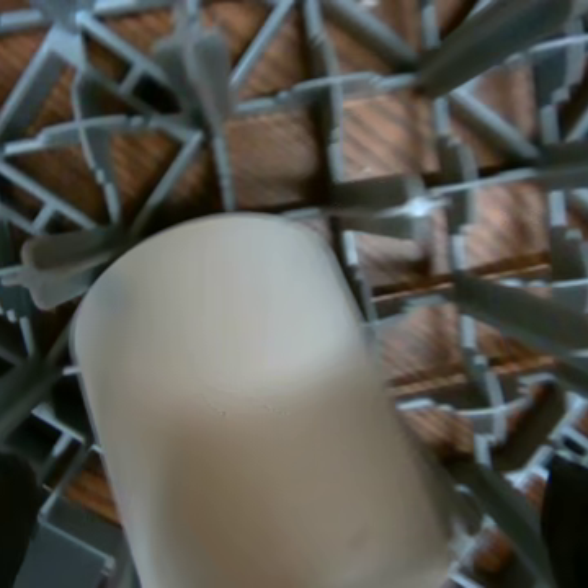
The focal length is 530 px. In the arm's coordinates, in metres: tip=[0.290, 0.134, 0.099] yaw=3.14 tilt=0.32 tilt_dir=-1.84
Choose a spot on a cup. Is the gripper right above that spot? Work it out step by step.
Cup: pixel (244, 407)
Where the gripper would land: (287, 483)
Offset right in the image ≈ -0.008 m
Offset up in the image ≈ 0.012 m
Image right, in the arm's axes = (cos(yaw), sin(yaw)) = (cos(3.14), sin(3.14)) = (-1.000, 0.002)
Image up, in the arm's axes = (-sin(yaw), cos(yaw)) = (-0.002, -1.000)
Move = offset right × image right + offset up × image up = -0.008 × (-1.000, 0.002) + 0.012 × (-0.002, -1.000) = (0.008, -0.012) m
Target = tip + move = (0.290, 0.134) + (0.008, -0.012) = (0.298, 0.122) m
Distance to move = √(0.008² + (-0.012)²) = 0.014 m
Lined up (within 0.02 m)? 0.014 < 0.02, so yes
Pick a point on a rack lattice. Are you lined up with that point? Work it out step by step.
Rack lattice: pixel (552, 164)
Where the gripper would land: (287, 483)
Offset right in the image ≈ 0.092 m
Offset up in the image ≈ 0.066 m
Image right, in the arm's axes = (cos(yaw), sin(yaw)) = (cos(3.14), sin(3.14)) = (-1.000, 0.002)
Image up, in the arm's axes = (-sin(yaw), cos(yaw)) = (-0.002, -1.000)
Move = offset right × image right + offset up × image up = 0.092 × (-1.000, 0.002) + 0.066 × (-0.002, -1.000) = (-0.092, -0.066) m
Target = tip + move = (0.290, 0.134) + (-0.092, -0.066) = (0.198, 0.068) m
Distance to move = √((-0.092)² + (-0.066)²) = 0.113 m
Lined up (within 0.02 m)? 0.113 ≥ 0.02, so no
